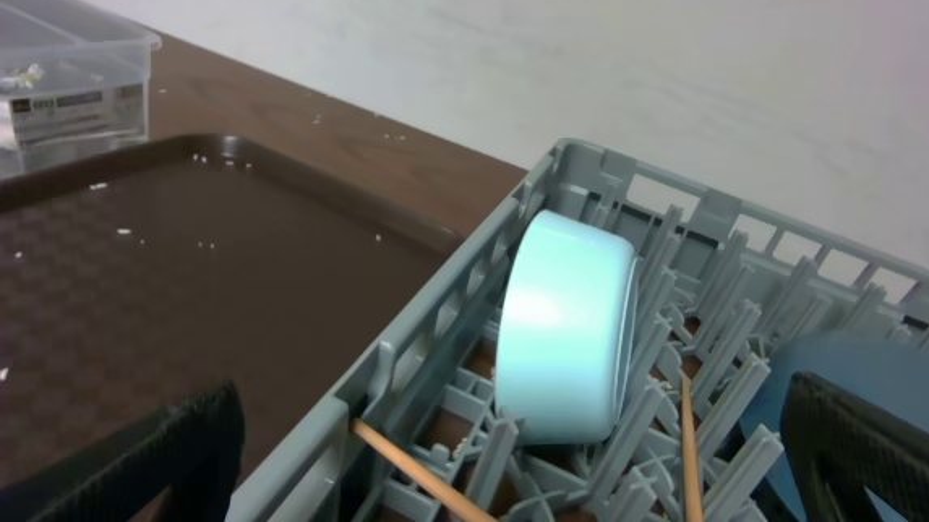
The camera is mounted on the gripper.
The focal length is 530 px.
Operator: In the gripper's frame, what is the left/right and up/down move toward the chopstick at column 427, row 475? Roughly is fine.
Robot: 31 mm to the left, then 85 mm down
Operator: does the tool need to go right to center on the white bowl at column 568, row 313
Reply YES or NO.
Robot: YES
Operator: Give me the depth of the chopstick at column 427, row 475. Roughly is fine.
Robot: 185 mm
